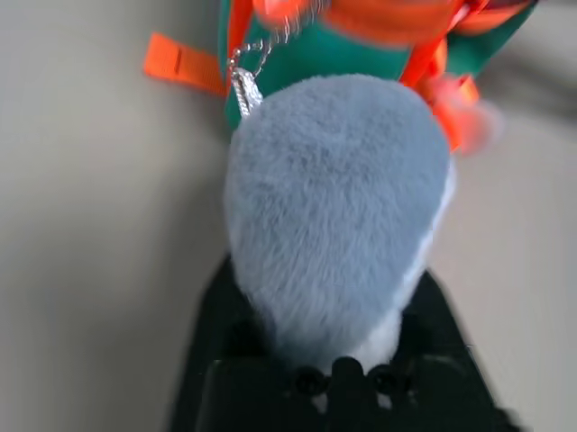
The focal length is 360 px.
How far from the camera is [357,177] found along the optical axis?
0.076 m

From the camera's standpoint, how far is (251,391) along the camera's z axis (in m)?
0.061

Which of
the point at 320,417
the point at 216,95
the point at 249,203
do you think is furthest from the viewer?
the point at 216,95

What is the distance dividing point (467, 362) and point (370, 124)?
0.169 feet

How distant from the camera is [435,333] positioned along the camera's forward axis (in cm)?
7.4

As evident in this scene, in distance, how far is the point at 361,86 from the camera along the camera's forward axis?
82 millimetres

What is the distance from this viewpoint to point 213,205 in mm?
165

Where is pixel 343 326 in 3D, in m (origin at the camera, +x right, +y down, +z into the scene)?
(0.011, 0.023, 0.075)

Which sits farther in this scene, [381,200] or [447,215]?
[447,215]

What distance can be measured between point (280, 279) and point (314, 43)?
75mm

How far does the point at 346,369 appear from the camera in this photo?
65 millimetres

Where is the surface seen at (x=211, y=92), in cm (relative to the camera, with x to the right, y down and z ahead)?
(-4.1, -6.6, 18.8)

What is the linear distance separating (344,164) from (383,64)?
0.054m

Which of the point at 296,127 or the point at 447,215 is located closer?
the point at 296,127

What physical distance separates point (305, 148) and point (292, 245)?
2.1cm

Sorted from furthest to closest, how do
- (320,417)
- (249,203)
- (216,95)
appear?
(216,95)
(249,203)
(320,417)

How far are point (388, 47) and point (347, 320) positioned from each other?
0.269 ft

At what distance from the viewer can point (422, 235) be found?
7.7 cm

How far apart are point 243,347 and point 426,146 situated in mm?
59

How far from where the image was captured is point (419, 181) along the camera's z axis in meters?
0.076

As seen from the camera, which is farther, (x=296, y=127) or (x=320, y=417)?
(x=296, y=127)

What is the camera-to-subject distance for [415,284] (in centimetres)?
8.2

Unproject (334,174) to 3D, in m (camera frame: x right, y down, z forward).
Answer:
(0.010, -0.009, 0.077)
